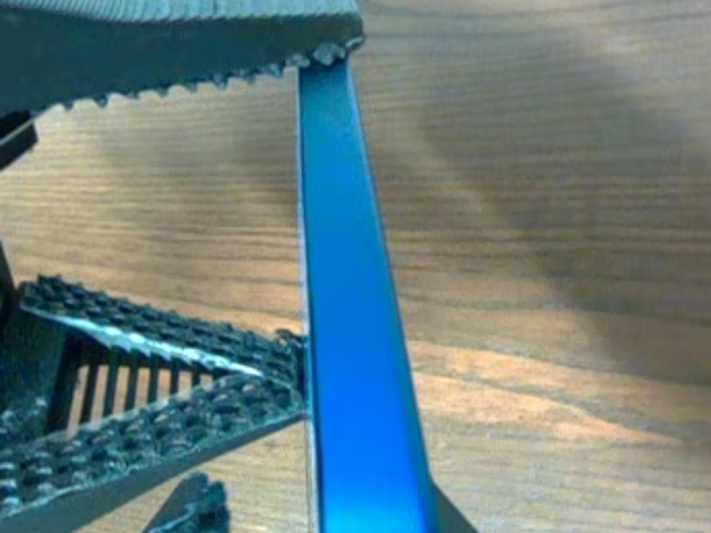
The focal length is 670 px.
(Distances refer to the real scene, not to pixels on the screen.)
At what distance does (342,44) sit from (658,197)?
0.243 meters

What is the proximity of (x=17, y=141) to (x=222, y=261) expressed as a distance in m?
0.179

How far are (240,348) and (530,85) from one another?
0.243 meters

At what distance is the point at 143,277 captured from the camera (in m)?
0.353

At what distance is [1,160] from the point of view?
16.4 cm

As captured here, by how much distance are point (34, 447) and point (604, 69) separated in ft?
0.987

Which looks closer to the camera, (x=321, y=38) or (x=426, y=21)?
(x=321, y=38)

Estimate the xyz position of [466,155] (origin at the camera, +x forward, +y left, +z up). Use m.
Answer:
(0.330, -0.052, 0.053)

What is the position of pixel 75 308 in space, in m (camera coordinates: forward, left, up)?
(0.150, 0.065, -0.010)

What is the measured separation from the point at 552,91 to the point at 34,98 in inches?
11.72

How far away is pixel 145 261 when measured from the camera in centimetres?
35.7

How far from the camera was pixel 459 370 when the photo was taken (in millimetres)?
290

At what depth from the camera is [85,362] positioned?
0.152m

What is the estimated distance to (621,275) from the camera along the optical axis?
288mm

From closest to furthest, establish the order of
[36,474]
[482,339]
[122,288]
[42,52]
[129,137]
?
[42,52]
[36,474]
[482,339]
[122,288]
[129,137]

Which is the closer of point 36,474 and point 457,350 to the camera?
point 36,474

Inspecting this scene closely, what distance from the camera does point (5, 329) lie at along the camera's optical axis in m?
0.145

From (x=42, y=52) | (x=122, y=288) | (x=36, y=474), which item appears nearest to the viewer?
(x=42, y=52)

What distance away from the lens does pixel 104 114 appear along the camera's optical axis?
412mm

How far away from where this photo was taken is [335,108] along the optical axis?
8.1 centimetres

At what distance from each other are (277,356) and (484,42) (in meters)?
0.261

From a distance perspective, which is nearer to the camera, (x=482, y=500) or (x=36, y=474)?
(x=36, y=474)

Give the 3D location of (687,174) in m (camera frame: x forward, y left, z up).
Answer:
(0.299, -0.138, 0.038)
